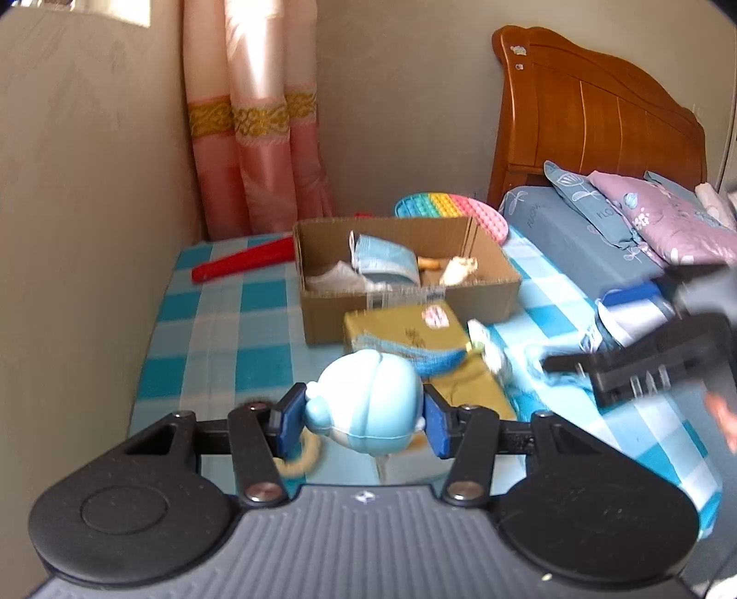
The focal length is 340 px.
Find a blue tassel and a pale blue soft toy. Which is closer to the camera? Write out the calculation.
Blue tassel: at (431, 362), depth ≈ 23.5 cm
Pale blue soft toy: at (364, 402), depth ≈ 12.5 cm
Depths: 12.5 < 23.5
Answer: pale blue soft toy
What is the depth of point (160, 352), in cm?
32.3
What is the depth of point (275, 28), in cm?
35.8
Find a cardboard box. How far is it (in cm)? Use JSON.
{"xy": [321, 242], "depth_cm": 40.6}
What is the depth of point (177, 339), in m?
0.339
